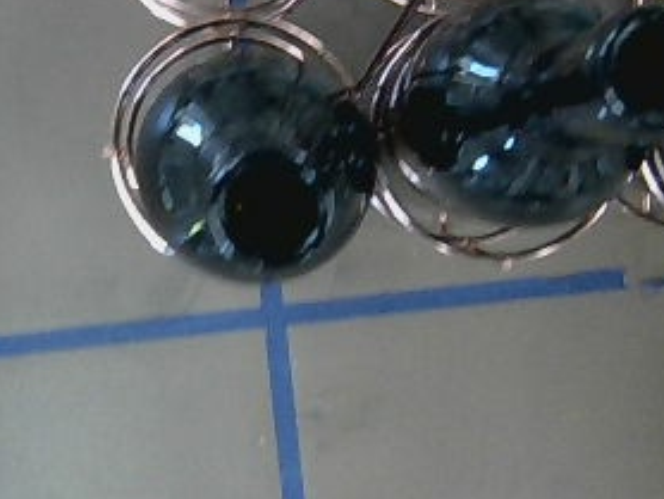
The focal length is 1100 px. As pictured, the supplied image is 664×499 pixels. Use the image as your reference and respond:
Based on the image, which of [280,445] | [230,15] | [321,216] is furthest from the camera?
[280,445]

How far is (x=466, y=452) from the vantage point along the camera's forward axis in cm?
50.3

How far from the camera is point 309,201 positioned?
0.229m

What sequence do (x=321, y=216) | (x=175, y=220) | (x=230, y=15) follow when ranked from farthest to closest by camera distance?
(x=230, y=15) → (x=175, y=220) → (x=321, y=216)

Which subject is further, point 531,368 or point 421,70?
point 531,368

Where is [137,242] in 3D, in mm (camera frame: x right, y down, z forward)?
(-86, -3, 481)

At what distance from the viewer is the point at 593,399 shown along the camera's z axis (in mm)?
506

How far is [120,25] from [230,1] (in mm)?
49

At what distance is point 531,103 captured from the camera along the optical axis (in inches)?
11.57

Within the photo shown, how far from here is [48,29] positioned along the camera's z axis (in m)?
0.468

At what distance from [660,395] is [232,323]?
0.192 metres

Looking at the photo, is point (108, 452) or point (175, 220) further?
point (108, 452)

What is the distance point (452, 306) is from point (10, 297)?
0.642ft

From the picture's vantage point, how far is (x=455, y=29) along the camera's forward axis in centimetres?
32.8

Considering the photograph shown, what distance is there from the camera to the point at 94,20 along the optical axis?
1.539 ft

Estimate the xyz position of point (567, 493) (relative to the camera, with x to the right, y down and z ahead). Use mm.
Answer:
(104, 109, 509)

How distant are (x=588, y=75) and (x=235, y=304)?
0.888 feet

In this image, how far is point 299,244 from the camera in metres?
0.231

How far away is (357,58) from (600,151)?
18.8cm

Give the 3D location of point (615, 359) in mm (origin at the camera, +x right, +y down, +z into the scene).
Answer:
(124, 48, 505)

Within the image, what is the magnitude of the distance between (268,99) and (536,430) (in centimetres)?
26.3

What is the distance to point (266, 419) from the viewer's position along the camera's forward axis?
1.621ft

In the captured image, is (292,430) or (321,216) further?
(292,430)
